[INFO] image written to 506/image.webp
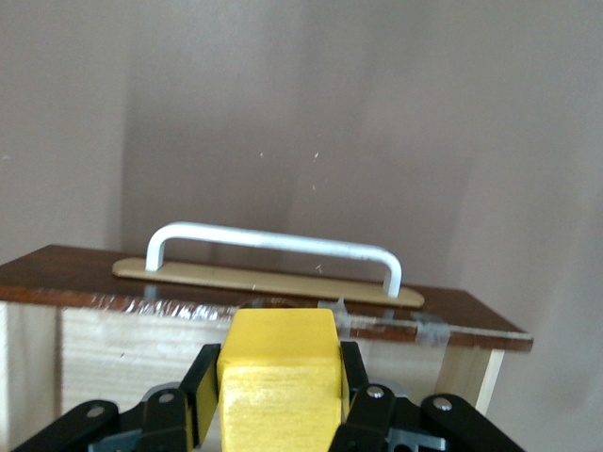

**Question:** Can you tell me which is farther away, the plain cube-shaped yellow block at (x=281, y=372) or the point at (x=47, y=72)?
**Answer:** point at (x=47, y=72)

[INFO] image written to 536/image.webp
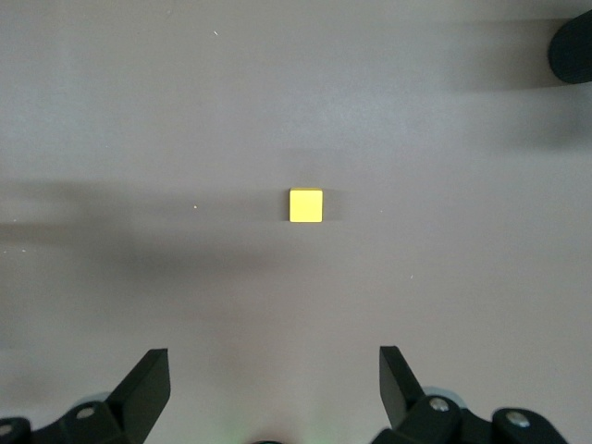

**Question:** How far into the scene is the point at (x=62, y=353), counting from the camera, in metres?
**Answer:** 0.661

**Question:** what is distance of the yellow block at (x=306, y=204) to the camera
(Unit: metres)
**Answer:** 0.549

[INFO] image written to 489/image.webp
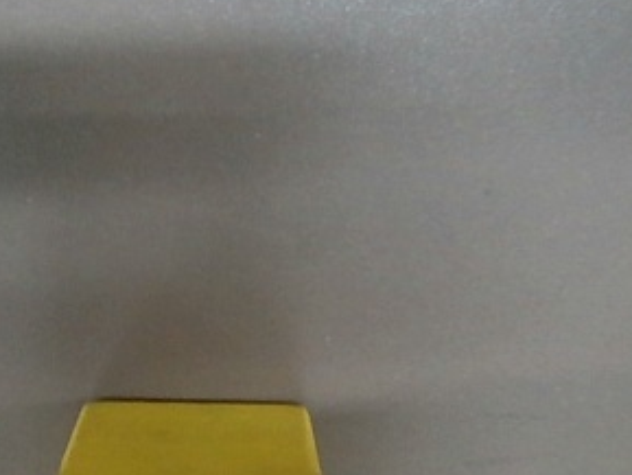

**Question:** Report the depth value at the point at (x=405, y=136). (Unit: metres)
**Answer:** 0.172

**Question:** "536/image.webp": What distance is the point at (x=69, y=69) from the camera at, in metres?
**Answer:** 0.555

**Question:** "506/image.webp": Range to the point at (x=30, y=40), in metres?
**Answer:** 0.311

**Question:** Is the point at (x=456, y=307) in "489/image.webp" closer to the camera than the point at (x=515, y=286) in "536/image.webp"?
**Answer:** yes

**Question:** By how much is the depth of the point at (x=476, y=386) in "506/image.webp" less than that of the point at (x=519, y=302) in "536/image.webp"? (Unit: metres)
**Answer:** 0.367

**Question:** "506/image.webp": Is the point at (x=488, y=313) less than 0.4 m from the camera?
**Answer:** yes

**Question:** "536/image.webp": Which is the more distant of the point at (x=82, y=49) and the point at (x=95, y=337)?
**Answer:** point at (x=95, y=337)

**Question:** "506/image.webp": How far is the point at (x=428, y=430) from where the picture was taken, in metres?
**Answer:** 0.103

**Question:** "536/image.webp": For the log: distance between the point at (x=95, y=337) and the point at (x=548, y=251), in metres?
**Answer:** 0.816

